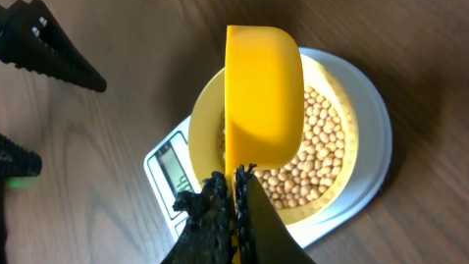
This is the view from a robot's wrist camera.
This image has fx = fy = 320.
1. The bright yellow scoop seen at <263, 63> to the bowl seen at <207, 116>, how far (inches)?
5.1 in.
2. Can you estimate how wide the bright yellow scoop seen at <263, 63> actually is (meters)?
0.030 m.
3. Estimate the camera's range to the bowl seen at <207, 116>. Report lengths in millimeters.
247 mm.
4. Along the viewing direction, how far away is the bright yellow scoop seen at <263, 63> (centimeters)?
12.4 cm.
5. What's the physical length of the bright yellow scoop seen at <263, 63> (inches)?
2.3 in.
